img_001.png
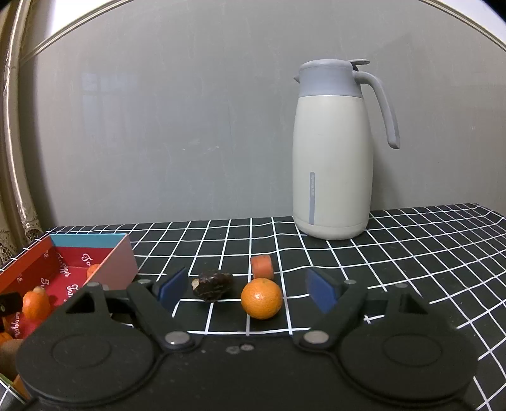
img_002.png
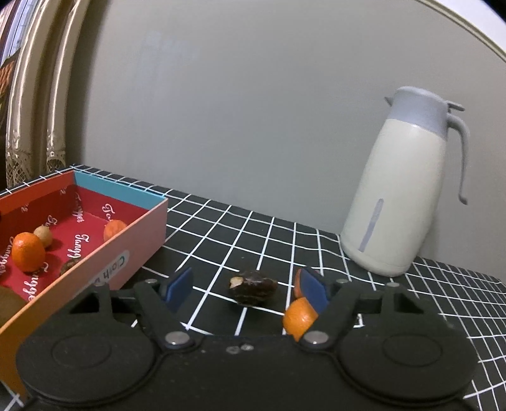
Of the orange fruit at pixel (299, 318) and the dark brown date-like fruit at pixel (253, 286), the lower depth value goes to the orange fruit.
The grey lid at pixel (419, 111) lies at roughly 0.22 m from the camera.
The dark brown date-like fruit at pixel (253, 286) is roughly 0.04 m across.
